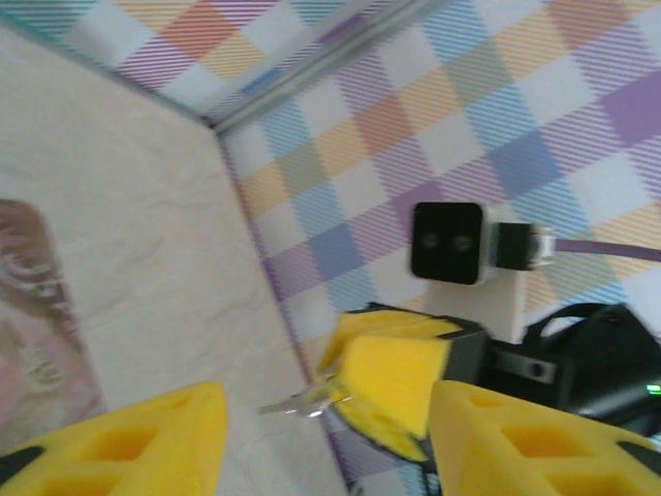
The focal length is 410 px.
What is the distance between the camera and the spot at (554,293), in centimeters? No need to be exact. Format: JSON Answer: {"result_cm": 64}
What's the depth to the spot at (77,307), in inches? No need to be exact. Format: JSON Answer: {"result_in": 15}
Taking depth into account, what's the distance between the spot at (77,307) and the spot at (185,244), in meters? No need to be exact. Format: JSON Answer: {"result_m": 0.20}
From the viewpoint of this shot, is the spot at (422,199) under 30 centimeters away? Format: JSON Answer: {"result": false}
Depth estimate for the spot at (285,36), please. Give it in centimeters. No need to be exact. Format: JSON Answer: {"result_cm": 69}
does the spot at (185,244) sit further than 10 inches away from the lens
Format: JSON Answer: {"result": true}
